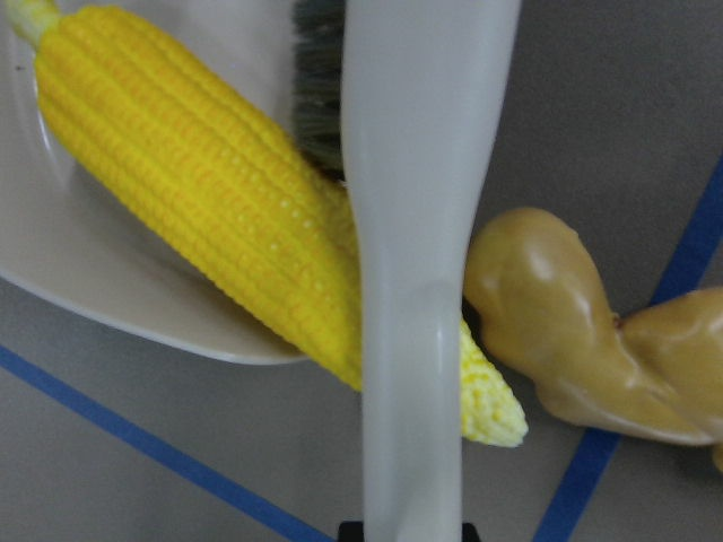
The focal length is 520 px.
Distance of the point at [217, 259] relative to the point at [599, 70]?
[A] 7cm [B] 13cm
B

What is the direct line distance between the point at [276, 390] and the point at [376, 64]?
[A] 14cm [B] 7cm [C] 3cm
A

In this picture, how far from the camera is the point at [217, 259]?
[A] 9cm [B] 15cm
B

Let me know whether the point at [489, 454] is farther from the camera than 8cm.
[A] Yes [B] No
A

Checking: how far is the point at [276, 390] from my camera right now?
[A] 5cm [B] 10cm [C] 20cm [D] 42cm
C

